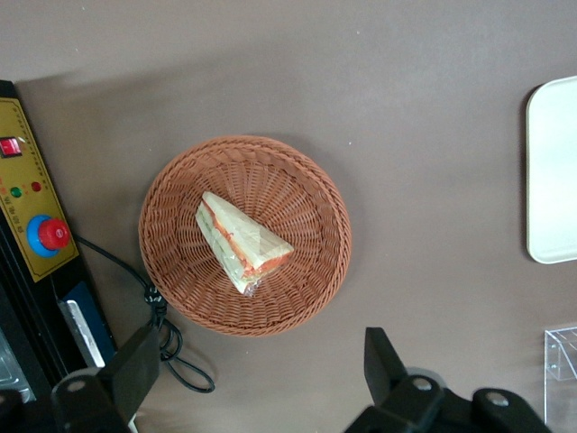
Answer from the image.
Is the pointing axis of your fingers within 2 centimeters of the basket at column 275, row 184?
no
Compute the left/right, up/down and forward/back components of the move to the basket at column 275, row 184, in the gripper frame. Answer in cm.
0.8 left, 4.8 up, 34.9 forward
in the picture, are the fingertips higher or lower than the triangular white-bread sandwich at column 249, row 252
lower
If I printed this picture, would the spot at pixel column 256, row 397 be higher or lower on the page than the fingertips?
lower
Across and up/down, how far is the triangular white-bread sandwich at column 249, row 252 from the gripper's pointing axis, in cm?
3.6 left, 2.7 down
